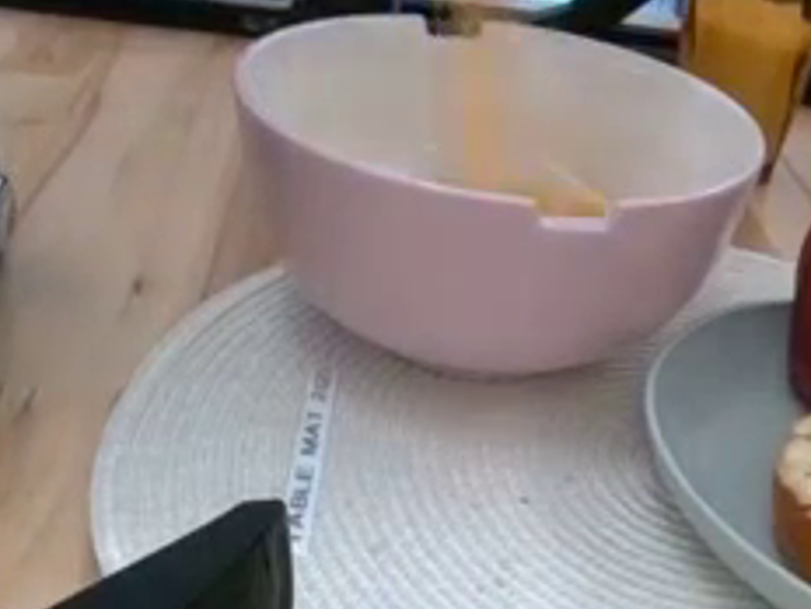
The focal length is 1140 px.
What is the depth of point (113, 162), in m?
0.52
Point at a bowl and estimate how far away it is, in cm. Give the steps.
Location: (494, 288)
Endpoints: (265, 179), (735, 221)
Span in pixels = sqrt((735 - 265)^2 + (221 - 179)^2) = 472 px
Actual span: about 14.9 cm
Distance from the camera = focal length * actual span / span in pixels = 1140 * 14.9 / 472 = 36.0 cm
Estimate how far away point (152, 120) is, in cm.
57.2
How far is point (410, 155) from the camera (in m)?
0.46
